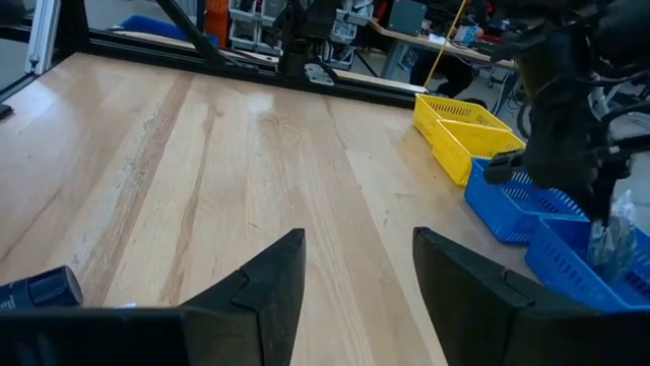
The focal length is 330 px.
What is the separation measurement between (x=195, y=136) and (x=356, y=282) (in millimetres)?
278

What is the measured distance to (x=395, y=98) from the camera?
693 mm

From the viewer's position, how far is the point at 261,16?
215.5 cm

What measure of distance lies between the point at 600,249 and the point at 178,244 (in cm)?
42.8

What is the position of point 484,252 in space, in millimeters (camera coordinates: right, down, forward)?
(183, 79, 376)

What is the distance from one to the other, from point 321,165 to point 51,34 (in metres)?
0.44

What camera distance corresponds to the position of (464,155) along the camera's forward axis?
457 mm

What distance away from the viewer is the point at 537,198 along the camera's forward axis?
19.04 inches

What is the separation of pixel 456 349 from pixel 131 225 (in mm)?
289

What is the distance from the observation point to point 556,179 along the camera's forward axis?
293mm

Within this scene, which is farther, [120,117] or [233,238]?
[120,117]

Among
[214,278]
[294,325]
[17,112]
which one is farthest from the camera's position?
[17,112]

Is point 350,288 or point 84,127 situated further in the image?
point 84,127

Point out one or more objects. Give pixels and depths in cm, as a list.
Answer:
- blue bin (568,269): 31.8 cm

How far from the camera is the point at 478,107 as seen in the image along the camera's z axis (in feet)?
2.12

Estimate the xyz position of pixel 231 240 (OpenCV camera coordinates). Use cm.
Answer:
(-8.8, 5.1, 30.0)

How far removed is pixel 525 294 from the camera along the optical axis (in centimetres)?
6.1

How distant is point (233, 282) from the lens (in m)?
0.07
